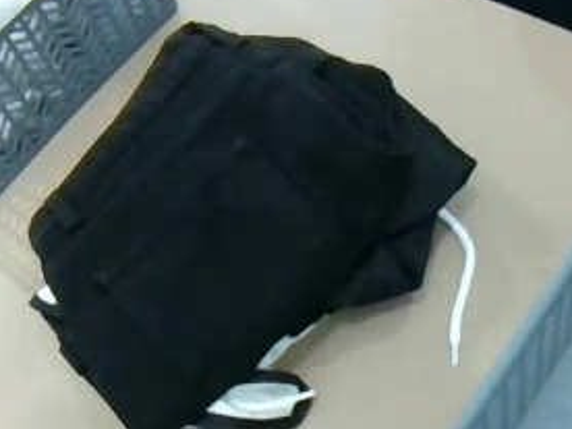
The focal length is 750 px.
Which side of the image, left or right, is nearer to the white drawstring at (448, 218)?
a) left
b) right

b

Left or right: which direction should I push the basket at (52, 56) to widen its gap from the photo's centre line?
a) left
b) right

a

